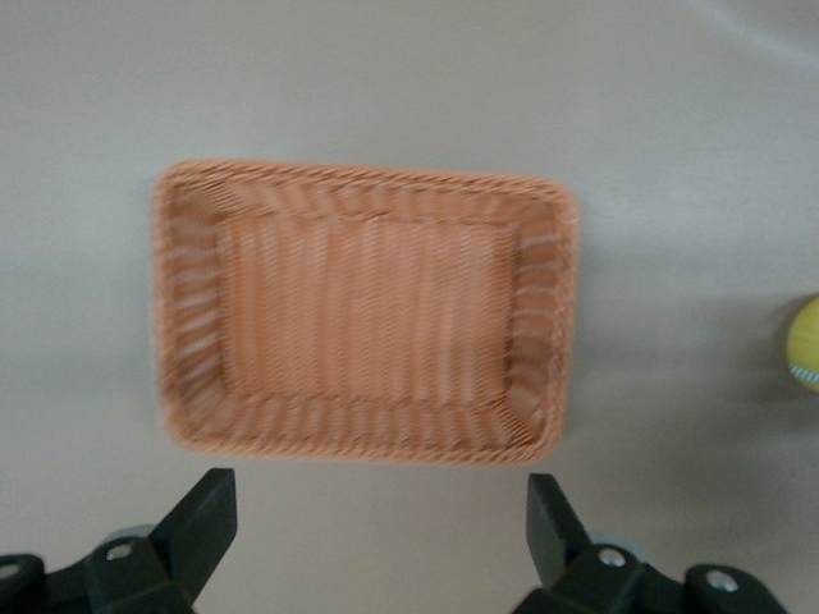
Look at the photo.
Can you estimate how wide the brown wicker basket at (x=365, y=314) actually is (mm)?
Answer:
approximately 241 millimeters
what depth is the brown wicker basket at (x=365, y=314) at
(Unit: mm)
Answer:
approximately 467 millimeters
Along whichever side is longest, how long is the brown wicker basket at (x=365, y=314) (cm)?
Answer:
approximately 34 centimeters
